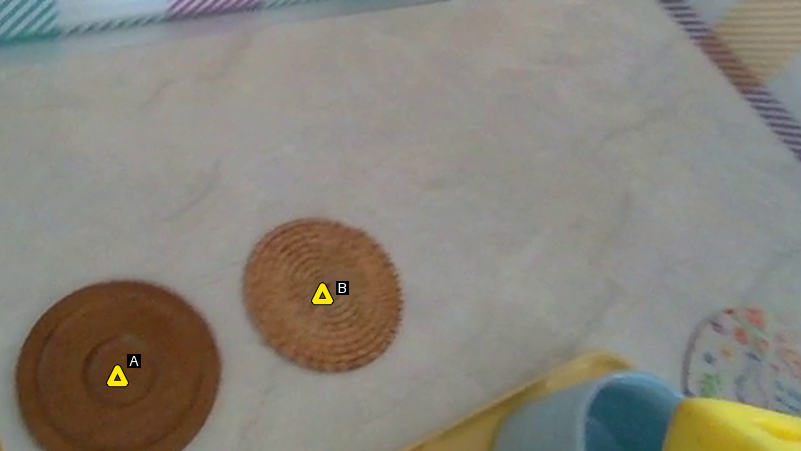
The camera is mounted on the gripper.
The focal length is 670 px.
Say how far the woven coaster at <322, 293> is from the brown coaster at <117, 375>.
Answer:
0.136 m
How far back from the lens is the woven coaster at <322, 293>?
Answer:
0.434 m
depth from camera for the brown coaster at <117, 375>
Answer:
0.369 m
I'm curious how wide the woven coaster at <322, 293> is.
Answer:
0.106 m
